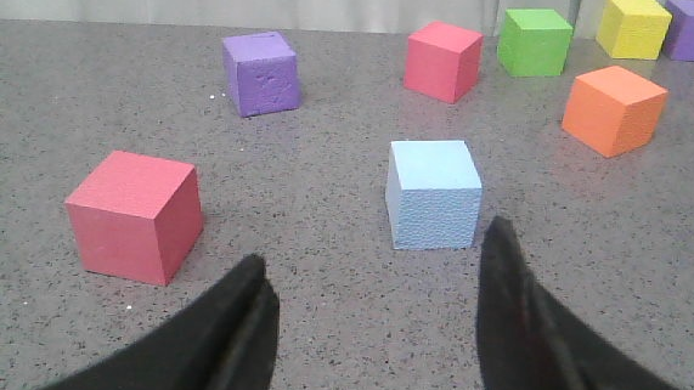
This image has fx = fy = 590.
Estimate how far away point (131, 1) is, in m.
0.724
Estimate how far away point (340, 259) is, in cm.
43.1
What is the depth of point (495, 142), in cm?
57.2
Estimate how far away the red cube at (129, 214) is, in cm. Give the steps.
Real size ≈ 9.3 cm
Edges: (65, 202), (201, 229)
Apparent size = sqrt((201 - 65)^2 + (229 - 202)^2) = 139 px
Depth = focal length * real size / apparent size = 590 * 9.3 / 139 = 39.5 cm
